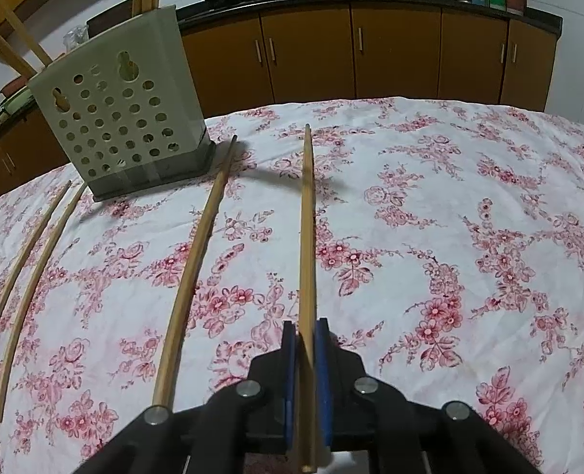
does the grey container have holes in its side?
yes, its side is dotted with holes.
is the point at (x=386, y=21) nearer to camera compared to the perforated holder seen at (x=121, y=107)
Nope.
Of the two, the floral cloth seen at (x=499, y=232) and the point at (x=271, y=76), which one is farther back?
The point at (x=271, y=76) is the farther one.
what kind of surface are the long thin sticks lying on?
they're on a white surface with a red floral pattern.
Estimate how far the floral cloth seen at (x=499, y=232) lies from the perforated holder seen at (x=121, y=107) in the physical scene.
Best guess: 284 mm.
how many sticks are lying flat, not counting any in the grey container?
four sticks
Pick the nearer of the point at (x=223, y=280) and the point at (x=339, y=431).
The point at (x=339, y=431) is closer.
